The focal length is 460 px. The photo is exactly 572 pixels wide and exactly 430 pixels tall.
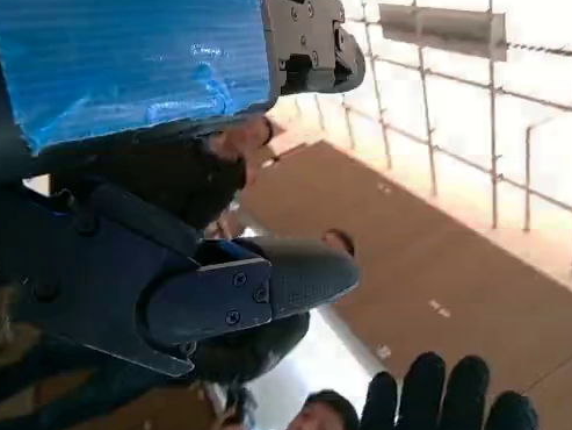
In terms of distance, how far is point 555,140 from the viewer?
2767 millimetres

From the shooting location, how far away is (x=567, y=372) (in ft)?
5.513

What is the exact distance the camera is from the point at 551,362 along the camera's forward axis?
5.682ft

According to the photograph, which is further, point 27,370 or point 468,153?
point 468,153

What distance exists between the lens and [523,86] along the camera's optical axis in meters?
2.791

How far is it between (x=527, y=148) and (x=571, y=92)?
466mm

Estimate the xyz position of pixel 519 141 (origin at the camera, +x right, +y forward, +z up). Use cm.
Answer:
(154.3, 300.4, 48.9)

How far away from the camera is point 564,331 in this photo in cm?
181.1

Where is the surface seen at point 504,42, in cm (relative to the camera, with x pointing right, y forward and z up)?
(133.8, 275.1, 105.8)

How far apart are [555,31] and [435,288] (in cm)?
159.5

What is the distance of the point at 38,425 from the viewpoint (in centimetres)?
156.5

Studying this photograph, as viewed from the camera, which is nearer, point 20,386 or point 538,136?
point 20,386

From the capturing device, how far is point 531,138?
9.484 ft

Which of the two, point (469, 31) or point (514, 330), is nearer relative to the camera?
point (514, 330)

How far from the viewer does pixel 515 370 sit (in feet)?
5.740

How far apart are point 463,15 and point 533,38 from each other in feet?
1.535

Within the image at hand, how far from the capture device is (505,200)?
3242mm

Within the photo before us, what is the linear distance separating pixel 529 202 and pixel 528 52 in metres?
0.988

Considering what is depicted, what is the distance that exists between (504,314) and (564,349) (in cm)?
25.5

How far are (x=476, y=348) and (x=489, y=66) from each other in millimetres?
1903

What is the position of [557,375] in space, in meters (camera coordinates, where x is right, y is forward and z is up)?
(0.985, 1.681, -0.582)
